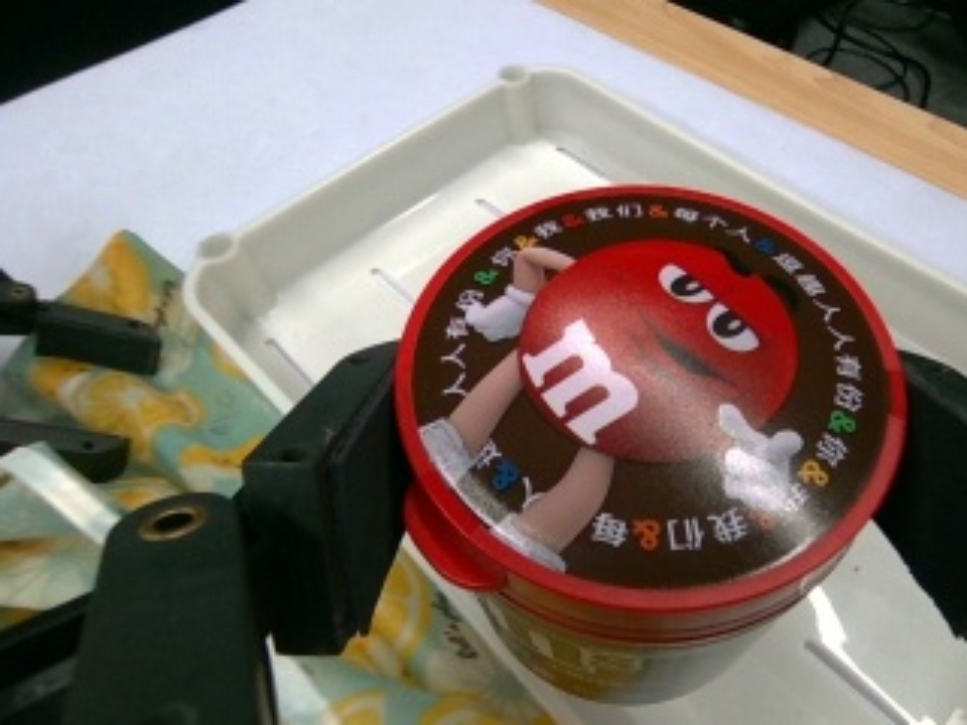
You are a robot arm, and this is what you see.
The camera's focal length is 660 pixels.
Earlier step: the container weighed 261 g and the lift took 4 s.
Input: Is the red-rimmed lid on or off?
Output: The lid is on and looks shut.
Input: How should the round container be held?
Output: Gently, by its sides
Input: width of the tub at column 651, row 409 in millimeters?
Output: 67mm.
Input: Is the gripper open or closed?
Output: Partly open, around the container
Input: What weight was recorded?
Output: 261 g
Input: Which is closer to where the photo was taken from, the tub at column 651, row 409 or the cloth at column 131, row 385?
Output: The tub.
